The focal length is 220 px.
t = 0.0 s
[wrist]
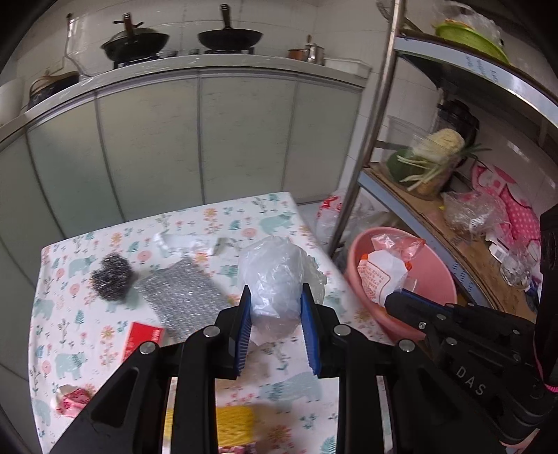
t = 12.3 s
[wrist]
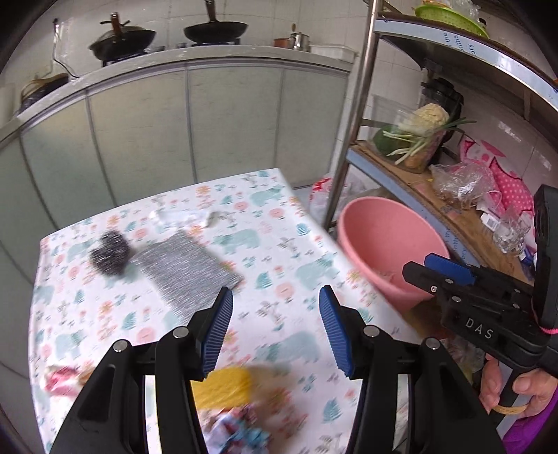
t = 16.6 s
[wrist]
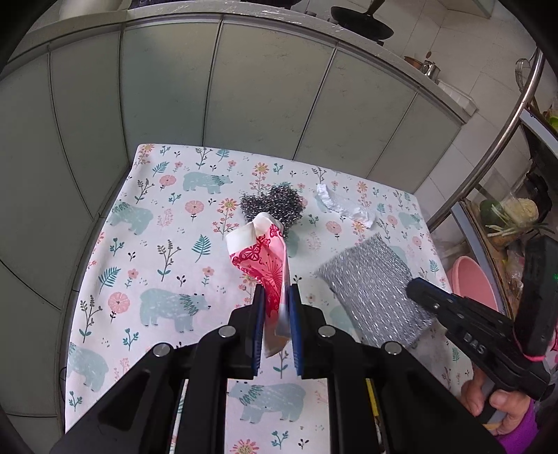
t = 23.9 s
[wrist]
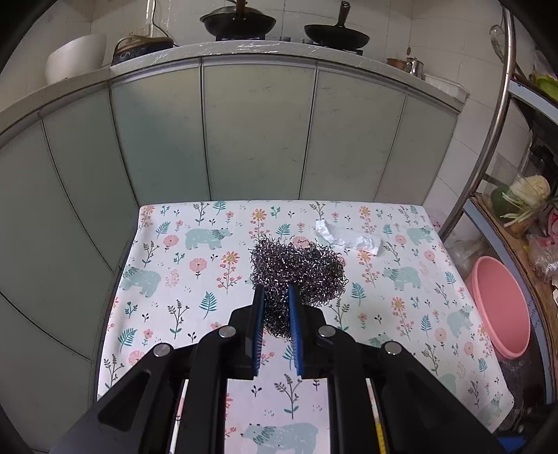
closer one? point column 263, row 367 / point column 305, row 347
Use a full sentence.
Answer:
Comparing point column 263, row 367 and point column 305, row 347, the smaller distance from the camera belongs to point column 305, row 347.
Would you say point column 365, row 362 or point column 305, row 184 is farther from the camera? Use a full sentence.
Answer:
Seen from the camera, of point column 365, row 362 and point column 305, row 184 the further one is point column 305, row 184.
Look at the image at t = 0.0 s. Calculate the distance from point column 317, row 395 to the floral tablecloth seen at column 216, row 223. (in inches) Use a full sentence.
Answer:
Going straight from point column 317, row 395 to the floral tablecloth seen at column 216, row 223 covers 11.4 in.
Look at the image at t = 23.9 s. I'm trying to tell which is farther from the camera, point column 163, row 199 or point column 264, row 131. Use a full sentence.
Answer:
As for point column 163, row 199 and point column 264, row 131, the farther away is point column 163, row 199.
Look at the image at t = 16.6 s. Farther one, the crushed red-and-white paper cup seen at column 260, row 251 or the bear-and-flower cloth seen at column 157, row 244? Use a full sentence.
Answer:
Of the two, the crushed red-and-white paper cup seen at column 260, row 251 and the bear-and-flower cloth seen at column 157, row 244, the farther is the bear-and-flower cloth.
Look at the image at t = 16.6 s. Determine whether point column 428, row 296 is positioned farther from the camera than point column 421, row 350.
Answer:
No
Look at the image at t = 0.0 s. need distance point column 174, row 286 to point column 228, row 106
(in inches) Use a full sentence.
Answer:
Point column 174, row 286 and point column 228, row 106 sit about 28.6 in from each other.
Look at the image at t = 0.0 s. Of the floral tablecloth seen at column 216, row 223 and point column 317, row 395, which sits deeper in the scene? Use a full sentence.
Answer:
Between the floral tablecloth seen at column 216, row 223 and point column 317, row 395, the more distant from the lens is the floral tablecloth seen at column 216, row 223.
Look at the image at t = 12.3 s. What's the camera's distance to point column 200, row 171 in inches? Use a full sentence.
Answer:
From the lens, point column 200, row 171 is about 34.6 in away.
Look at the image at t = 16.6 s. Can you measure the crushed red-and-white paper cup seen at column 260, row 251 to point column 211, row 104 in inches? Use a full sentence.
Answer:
Point column 211, row 104 lies at a distance from the crushed red-and-white paper cup seen at column 260, row 251 of about 30.4 in.
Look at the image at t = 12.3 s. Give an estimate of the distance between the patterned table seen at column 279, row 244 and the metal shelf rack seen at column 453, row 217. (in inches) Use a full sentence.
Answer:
From the patterned table seen at column 279, row 244 to the metal shelf rack seen at column 453, row 217 it is 14.6 in.
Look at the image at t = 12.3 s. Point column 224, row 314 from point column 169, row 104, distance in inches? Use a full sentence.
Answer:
A string stretched from point column 224, row 314 to point column 169, row 104 would measure 32.5 in.
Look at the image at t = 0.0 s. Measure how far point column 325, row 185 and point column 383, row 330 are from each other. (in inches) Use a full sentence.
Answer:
From point column 325, row 185 to point column 383, row 330 it is 41.9 in.
